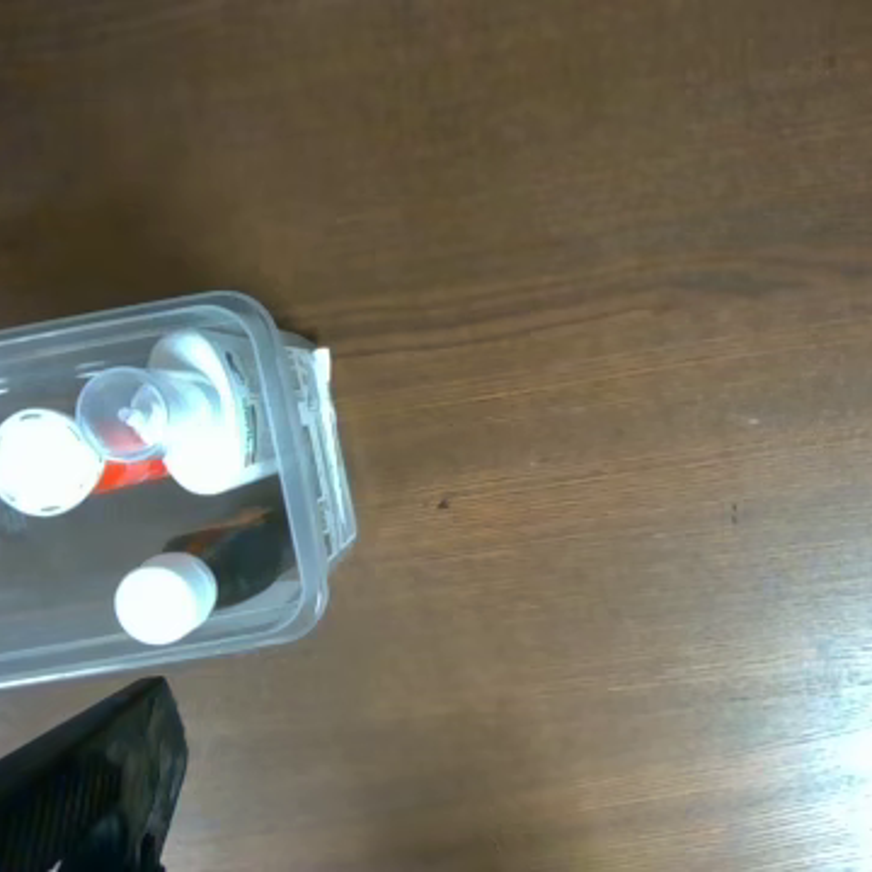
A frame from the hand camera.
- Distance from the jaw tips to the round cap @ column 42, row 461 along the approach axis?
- About 15.0 cm, forward only.
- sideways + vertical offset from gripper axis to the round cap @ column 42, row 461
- Shift 15.5 cm left and 4.1 cm down.
